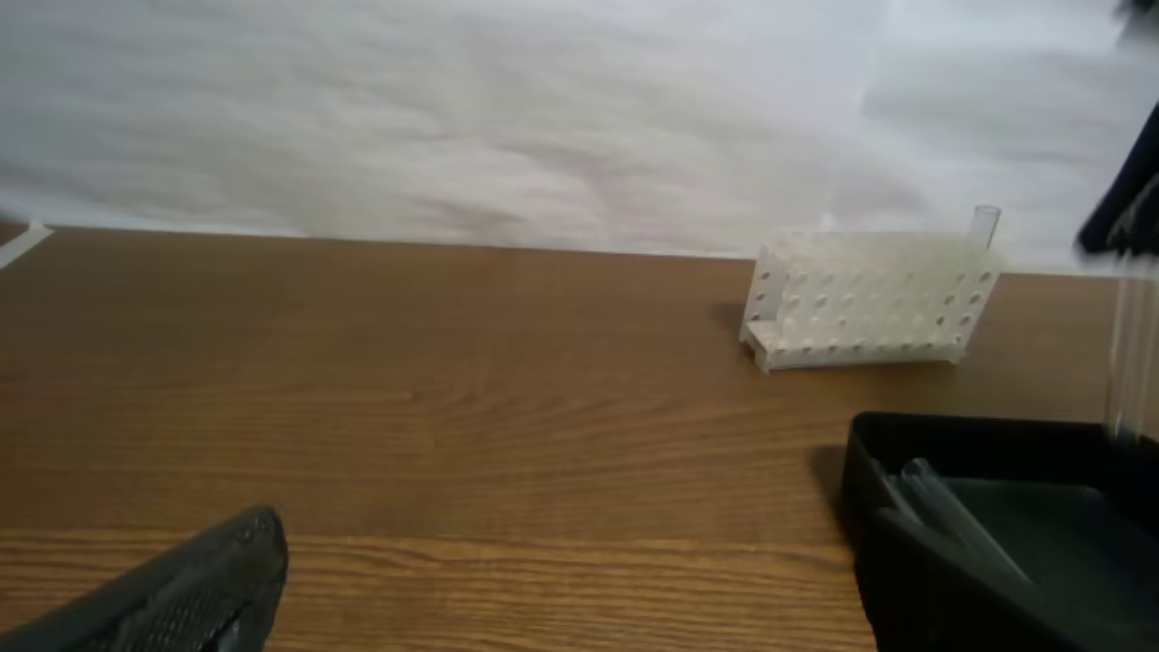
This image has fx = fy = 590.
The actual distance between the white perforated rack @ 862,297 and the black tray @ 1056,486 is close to 16.6 cm.
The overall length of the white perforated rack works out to 18.4 cm.
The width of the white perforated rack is 10.1 cm.
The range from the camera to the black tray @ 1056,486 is 35.8 cm.
